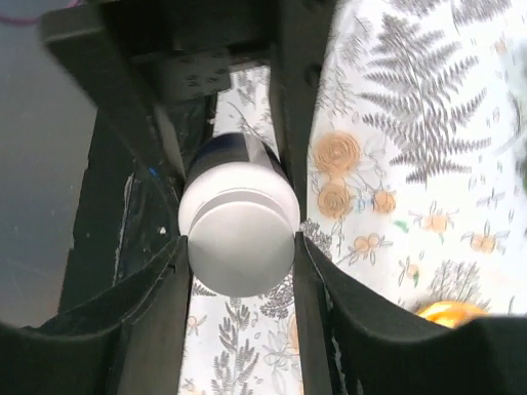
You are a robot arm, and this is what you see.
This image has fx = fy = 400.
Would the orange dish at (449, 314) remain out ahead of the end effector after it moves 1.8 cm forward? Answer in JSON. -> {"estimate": true}
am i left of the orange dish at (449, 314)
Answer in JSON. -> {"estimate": true}
